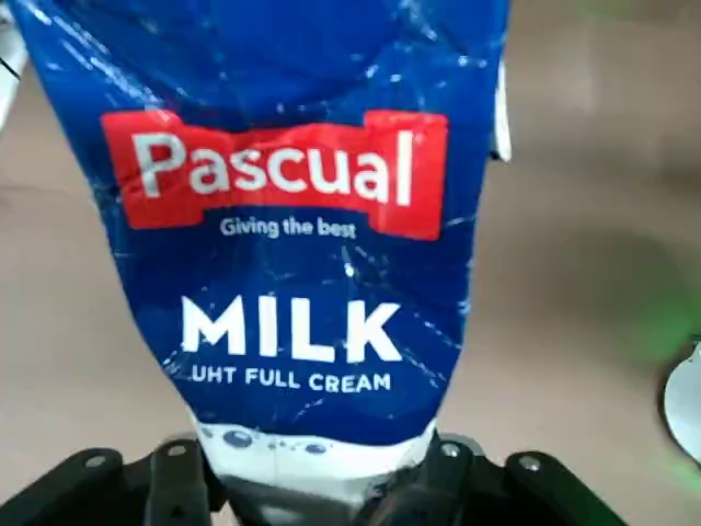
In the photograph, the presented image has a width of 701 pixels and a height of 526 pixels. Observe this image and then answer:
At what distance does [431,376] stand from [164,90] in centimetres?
6.7

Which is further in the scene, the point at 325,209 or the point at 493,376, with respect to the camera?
the point at 493,376

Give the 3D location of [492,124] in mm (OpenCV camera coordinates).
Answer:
(21, -22, 65)

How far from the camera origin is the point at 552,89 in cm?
70.0

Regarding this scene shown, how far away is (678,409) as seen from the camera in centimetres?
55.4

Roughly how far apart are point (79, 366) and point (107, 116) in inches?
21.67

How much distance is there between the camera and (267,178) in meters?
0.070

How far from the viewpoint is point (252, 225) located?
2.88 inches

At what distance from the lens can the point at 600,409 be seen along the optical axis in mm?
564

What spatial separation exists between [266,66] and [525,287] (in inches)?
23.54

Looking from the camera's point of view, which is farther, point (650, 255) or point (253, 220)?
point (650, 255)

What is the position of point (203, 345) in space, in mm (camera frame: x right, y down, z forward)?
(-28, 15, 81)

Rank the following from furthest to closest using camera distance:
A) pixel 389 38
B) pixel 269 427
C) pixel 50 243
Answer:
pixel 50 243
pixel 269 427
pixel 389 38

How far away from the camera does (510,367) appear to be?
566 millimetres

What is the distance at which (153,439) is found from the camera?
0.497 metres

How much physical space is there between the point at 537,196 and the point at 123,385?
2.049 ft

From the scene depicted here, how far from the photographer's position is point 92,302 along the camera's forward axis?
53.1 cm
